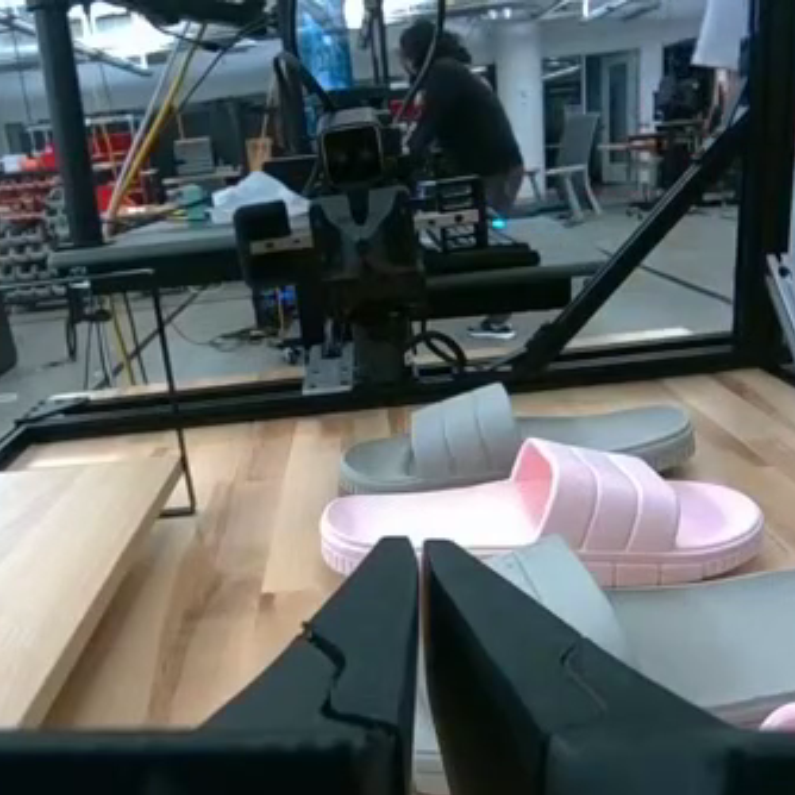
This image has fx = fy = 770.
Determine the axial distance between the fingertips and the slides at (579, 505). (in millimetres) Around 332 millimeters.
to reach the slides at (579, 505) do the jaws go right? Yes.
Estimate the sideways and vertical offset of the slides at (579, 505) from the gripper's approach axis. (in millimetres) Right: 130 millimeters; down: 146 millimeters.
